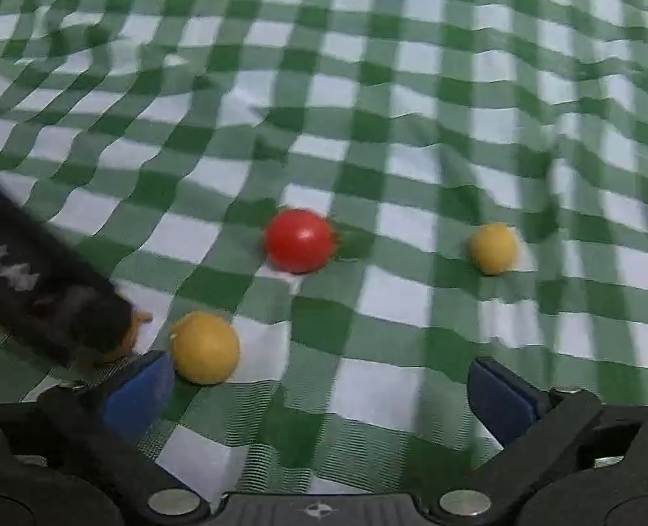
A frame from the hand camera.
closer: the point at [28, 167] or the point at [446, 135]	The point at [28, 167]
lens-to-point at [268, 127] distance	31.4 cm
nearer to lens (the point at [500, 0] / the point at [638, 345])	The point at [638, 345]
the point at [202, 140] distance from lens	30.0 cm
the point at [633, 162] distance to camera	31.3 cm
estimated 3D distance, the point at [446, 135] to the point at [633, 162]	14.9 cm
